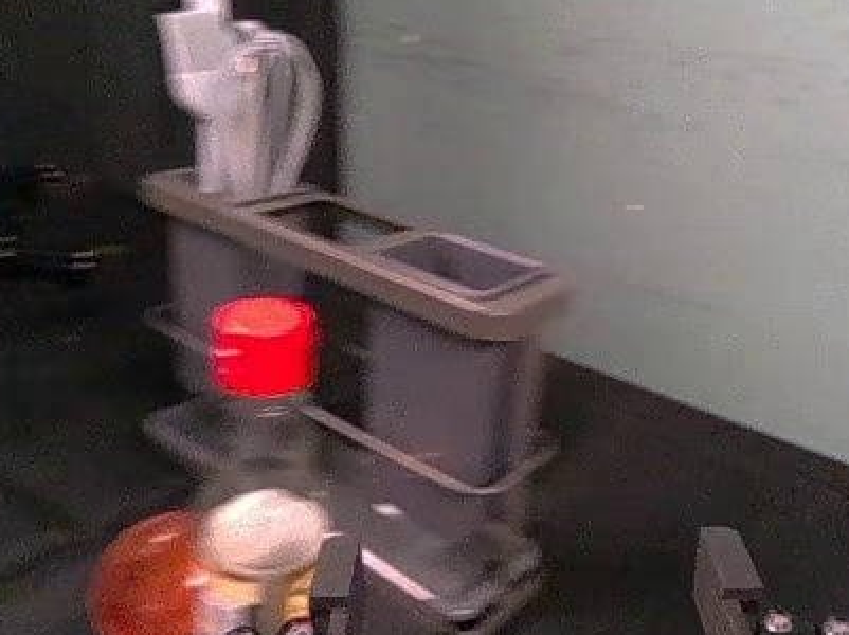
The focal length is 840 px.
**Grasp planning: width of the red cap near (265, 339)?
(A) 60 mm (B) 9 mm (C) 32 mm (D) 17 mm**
C

